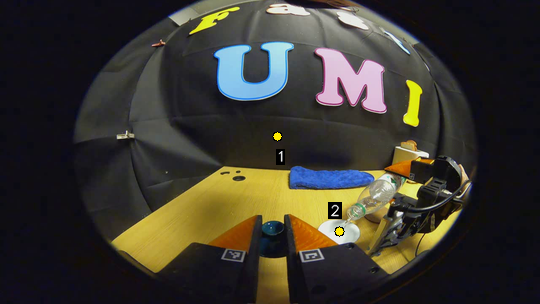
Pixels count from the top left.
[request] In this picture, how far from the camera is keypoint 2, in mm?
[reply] 195
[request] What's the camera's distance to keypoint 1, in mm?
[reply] 542
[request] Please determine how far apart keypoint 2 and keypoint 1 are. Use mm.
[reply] 442
